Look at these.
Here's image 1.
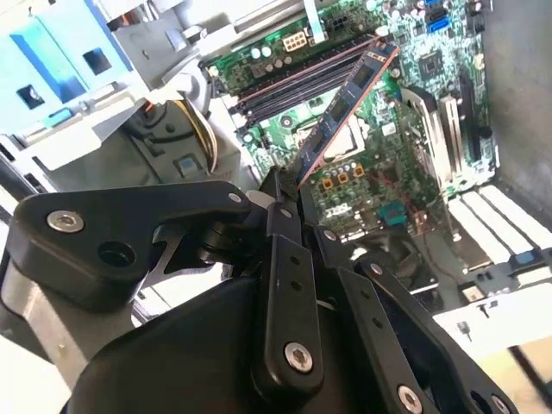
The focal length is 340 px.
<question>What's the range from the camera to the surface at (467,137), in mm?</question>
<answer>358 mm</answer>
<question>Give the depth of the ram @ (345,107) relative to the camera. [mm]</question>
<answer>142 mm</answer>
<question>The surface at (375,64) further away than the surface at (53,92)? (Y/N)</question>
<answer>N</answer>
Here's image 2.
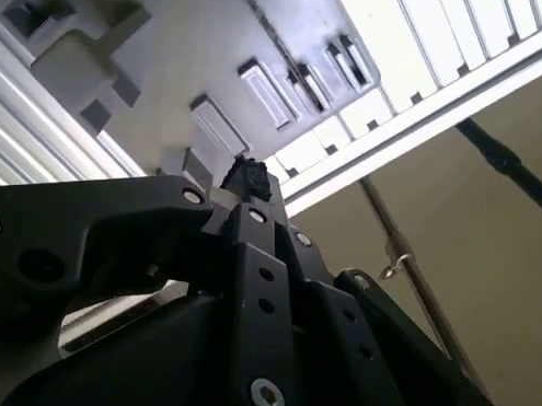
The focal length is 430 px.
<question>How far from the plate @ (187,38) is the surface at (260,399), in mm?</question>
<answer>299 mm</answer>
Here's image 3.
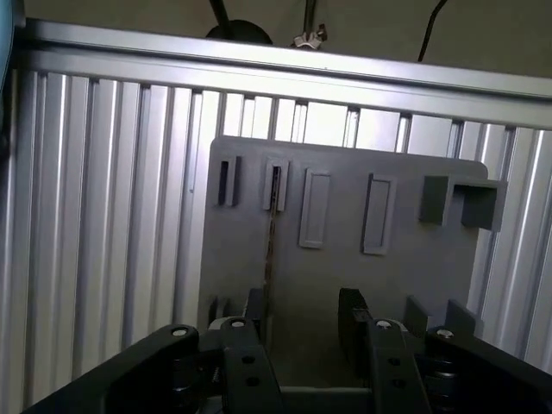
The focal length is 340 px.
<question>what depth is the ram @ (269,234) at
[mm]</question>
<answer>256 mm</answer>
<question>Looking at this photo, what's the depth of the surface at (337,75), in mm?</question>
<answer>254 mm</answer>
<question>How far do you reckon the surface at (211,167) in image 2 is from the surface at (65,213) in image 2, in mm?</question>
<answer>295 mm</answer>
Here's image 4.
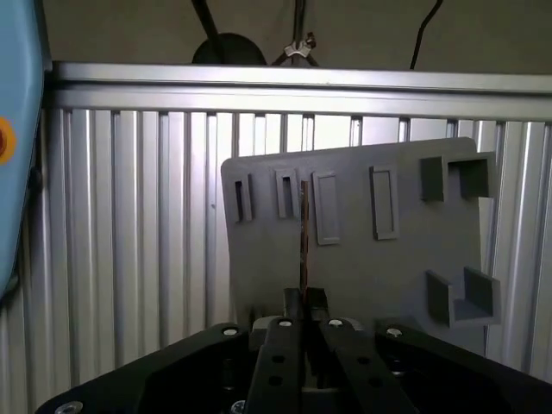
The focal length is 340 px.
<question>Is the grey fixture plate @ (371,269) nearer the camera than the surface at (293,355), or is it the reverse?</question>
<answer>the surface at (293,355)</answer>
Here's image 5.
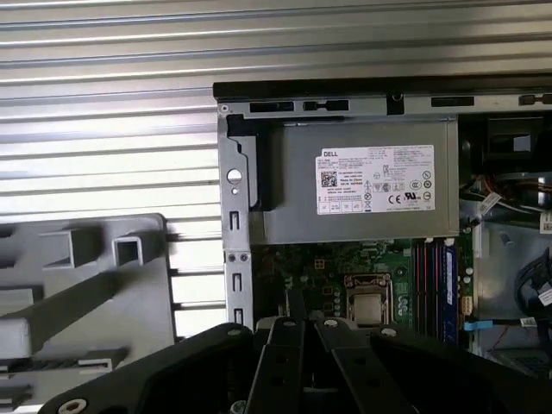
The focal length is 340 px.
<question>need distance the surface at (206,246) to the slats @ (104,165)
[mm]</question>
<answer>143 mm</answer>
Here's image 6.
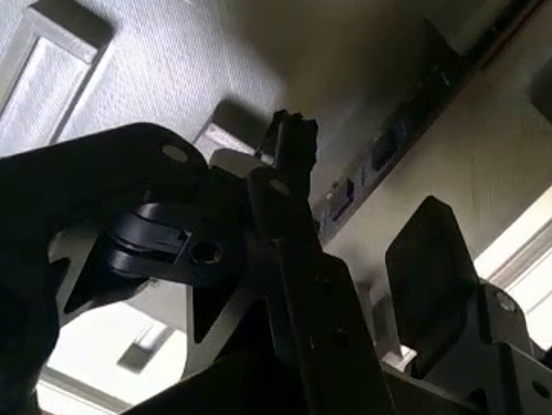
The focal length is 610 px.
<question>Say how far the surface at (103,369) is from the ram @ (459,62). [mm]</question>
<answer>160 mm</answer>
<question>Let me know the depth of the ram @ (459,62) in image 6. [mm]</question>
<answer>133 mm</answer>
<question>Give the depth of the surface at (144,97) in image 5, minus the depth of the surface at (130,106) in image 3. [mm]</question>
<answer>111 mm</answer>
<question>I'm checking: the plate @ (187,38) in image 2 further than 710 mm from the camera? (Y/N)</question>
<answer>N</answer>
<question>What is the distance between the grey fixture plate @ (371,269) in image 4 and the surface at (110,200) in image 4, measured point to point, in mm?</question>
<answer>225 mm</answer>
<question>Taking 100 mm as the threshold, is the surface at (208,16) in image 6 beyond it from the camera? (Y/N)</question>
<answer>Y</answer>
